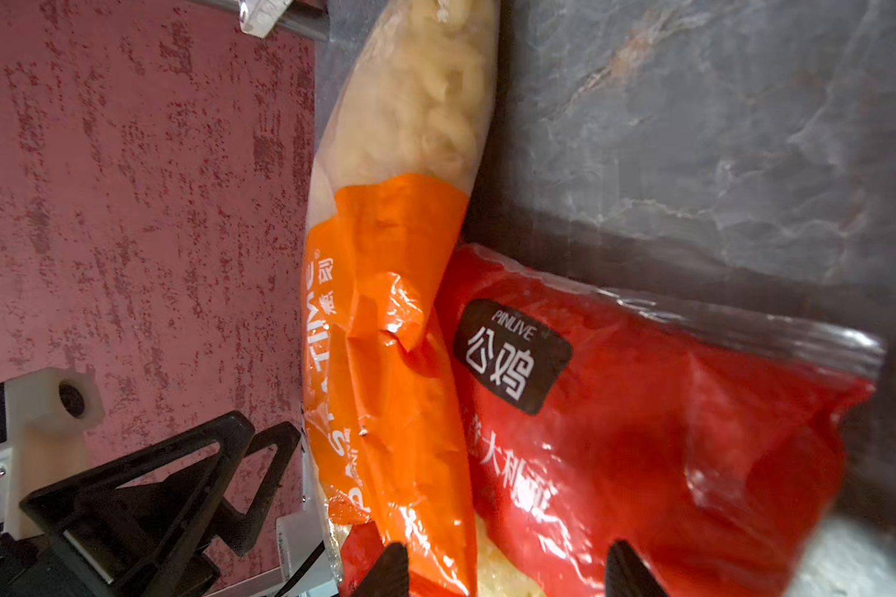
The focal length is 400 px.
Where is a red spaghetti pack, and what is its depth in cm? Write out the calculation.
Position in the image: (650, 417)
Endpoints: (465, 429), (825, 510)
Apparent size = sqrt((825 - 465)**2 + (510 - 429)**2) = 369 px
True size ~ 9.8 cm
Depth = focal length * true size / apparent size = 400 * 9.8 / 369 = 10.6 cm
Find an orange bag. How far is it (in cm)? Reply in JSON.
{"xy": [407, 128], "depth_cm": 15.6}
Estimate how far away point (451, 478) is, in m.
0.131
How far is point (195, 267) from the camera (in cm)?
44.5
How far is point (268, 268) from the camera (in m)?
0.490
